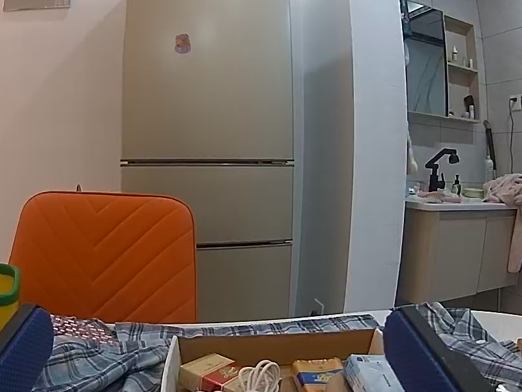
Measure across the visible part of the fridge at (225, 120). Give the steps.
Real span ≈ 50.9 cm
Opposite edges: (122, 118), (292, 122)
Apparent span = √((292 - 122)² + (122 - 118)²) = 170 px
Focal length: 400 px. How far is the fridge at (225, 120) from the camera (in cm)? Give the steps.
Depth = focal length · real span / apparent span = 400 · 50.9 / 170 = 119.8 cm
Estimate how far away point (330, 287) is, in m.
1.463
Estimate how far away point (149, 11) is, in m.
1.082
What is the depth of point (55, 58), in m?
1.511
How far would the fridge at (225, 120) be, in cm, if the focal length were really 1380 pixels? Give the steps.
Depth = focal length · real span / apparent span = 1380 · 50.9 / 170 = 413.2 cm
